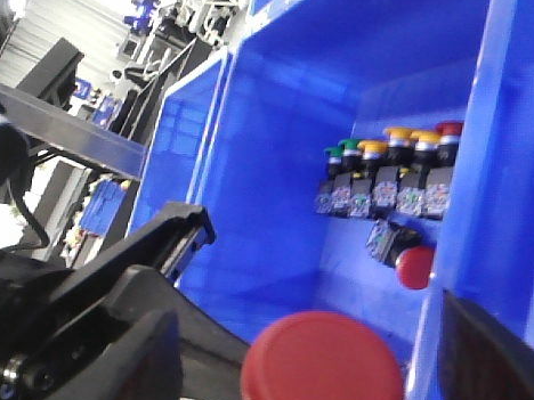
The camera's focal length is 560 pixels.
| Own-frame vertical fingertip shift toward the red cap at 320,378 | Down |
